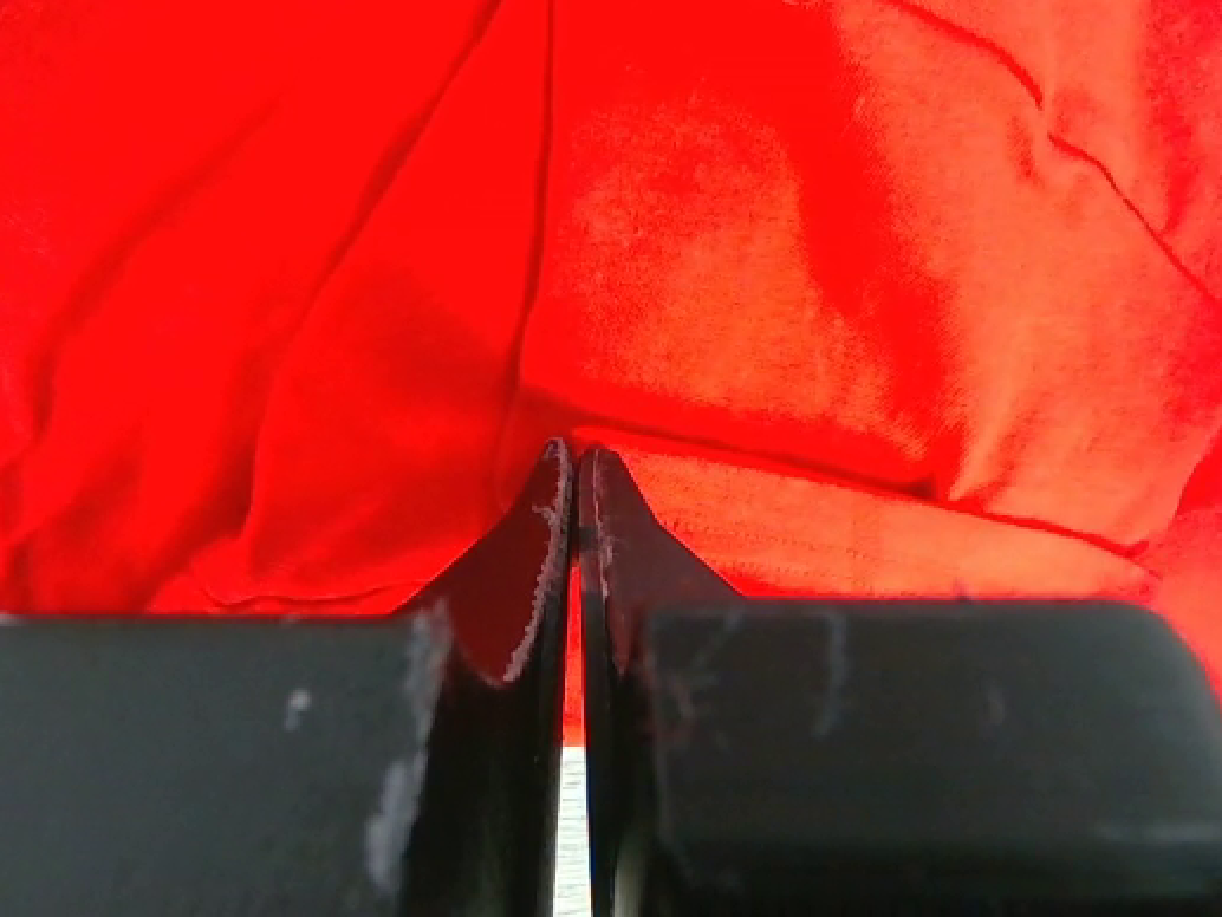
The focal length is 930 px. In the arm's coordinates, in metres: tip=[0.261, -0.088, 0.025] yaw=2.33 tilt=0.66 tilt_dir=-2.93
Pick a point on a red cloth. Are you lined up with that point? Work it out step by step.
Red cloth: at (861, 154)
Spot straight below the gripper: (563, 447)
Offset right in the image ≈ 0.047 m
Offset up in the image ≈ 0.048 m
Image right, in the arm's axes = (cos(yaw), sin(yaw)) = (cos(2.33), sin(2.33)) = (-0.688, 0.725)
Image up, in the arm's axes = (-sin(yaw), cos(yaw)) = (-0.725, -0.688)
Move = offset right · image right + offset up · image up = 0.047 · (-0.688, 0.725) + 0.048 · (-0.725, -0.688) = (-0.067, 0.001) m
New position = tip + move = (0.261, -0.088) + (-0.067, 0.001) = (0.194, -0.087) m
Distance to move = √((-0.067)² + 0.001²) = 0.067 m
Lined up (within 0.02 m)? 0.067 ≥ 0.02, so no
